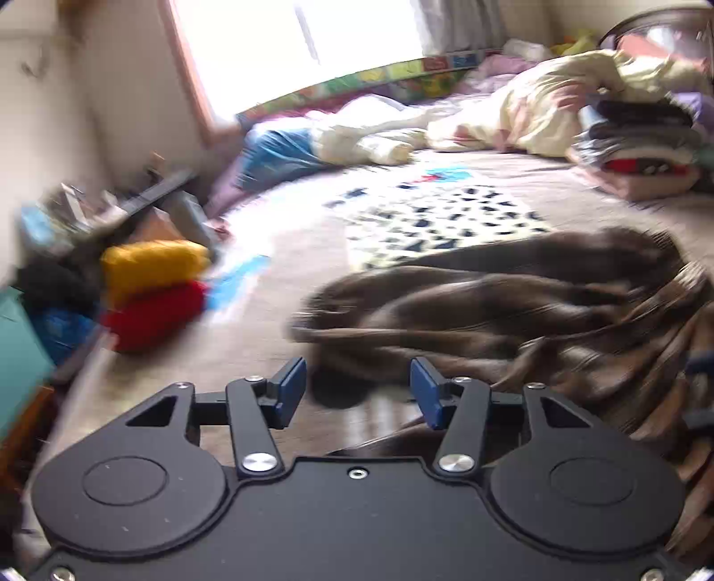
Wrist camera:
Query: What's the depth to the brown plaid garment near x=513, y=313? Use m. Number only.
Result: 0.258
Query: Which is the more faraway one, the point at x=513, y=283 or the point at x=493, y=146?
Result: point at x=493, y=146
Query: How far is the point at x=601, y=194 from where the picture was taken? Use m. Number only.
Result: 0.453
Query: Say the depth of the point at x=396, y=395. Use m. Number only.
Result: 0.251
Query: I'm trying to tell which is farther from the camera, the point at x=525, y=230 or the point at x=96, y=124.
Result: point at x=96, y=124
Query: Is it more than 0.73 meters from the camera to the point at x=190, y=66? True or false?
Result: true
Query: In the actual world, the brown plaid garment near x=513, y=313 is how far from the point at x=513, y=283? Use m. Number only.
Result: 0.032
